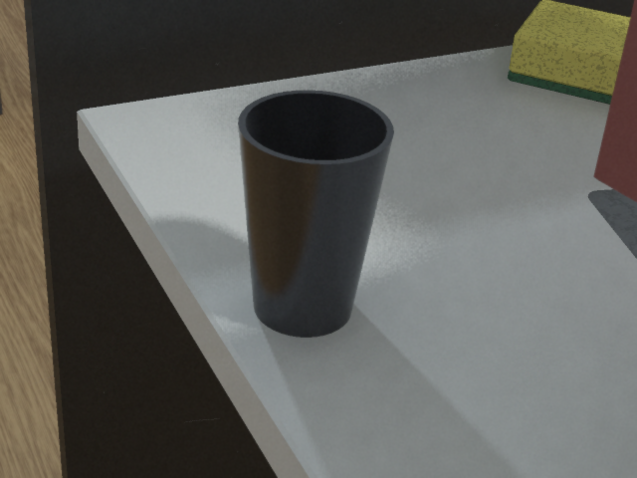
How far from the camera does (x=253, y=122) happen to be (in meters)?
0.49

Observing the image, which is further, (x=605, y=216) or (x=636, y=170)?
(x=605, y=216)

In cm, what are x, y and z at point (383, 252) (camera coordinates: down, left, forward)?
(0.7, -3.3, 57.6)

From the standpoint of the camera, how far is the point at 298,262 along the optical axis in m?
0.49

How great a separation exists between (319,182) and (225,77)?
1.125 ft

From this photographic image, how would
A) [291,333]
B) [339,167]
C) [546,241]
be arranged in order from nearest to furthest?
[339,167] < [291,333] < [546,241]

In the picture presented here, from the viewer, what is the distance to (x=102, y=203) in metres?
0.79

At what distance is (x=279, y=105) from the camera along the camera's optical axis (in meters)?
0.50

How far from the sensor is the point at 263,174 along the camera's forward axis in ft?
1.53

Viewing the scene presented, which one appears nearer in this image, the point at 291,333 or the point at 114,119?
the point at 291,333

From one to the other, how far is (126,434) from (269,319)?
445 mm

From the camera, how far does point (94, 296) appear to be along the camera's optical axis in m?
0.83

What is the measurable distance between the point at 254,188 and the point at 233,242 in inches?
4.02

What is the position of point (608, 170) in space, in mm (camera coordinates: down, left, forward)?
(-22, -94, 369)

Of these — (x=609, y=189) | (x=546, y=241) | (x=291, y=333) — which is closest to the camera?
(x=291, y=333)

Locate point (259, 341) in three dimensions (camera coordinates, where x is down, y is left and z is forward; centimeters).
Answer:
(4.6, 2.7, 51.0)

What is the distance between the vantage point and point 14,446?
1.37 m

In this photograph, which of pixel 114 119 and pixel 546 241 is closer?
pixel 546 241

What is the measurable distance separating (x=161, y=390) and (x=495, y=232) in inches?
15.88

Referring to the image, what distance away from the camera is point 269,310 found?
51.1 centimetres

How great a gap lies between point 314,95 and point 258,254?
7.5 centimetres

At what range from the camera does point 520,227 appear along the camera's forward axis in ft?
1.98

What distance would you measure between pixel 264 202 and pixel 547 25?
35.2 centimetres
